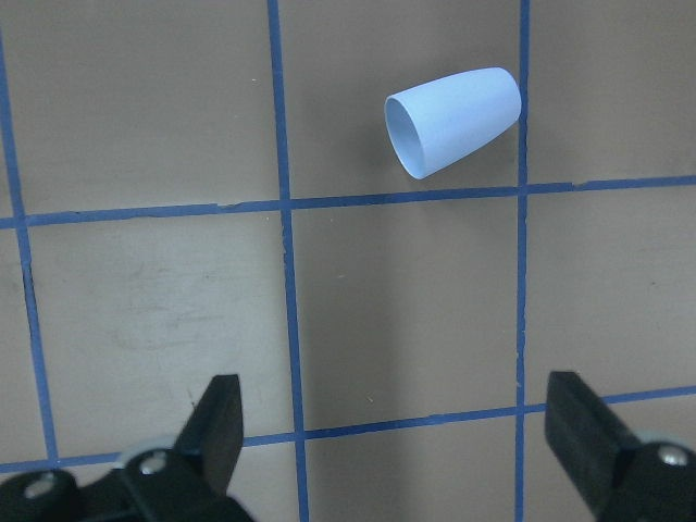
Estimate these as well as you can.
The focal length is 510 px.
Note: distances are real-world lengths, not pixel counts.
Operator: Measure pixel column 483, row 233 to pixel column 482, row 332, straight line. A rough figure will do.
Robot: roughly 10 cm
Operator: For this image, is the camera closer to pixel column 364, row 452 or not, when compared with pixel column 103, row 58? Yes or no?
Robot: no
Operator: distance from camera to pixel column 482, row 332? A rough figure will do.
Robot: roughly 54 cm
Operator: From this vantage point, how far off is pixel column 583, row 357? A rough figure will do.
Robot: roughly 56 cm
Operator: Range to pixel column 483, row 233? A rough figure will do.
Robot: roughly 52 cm
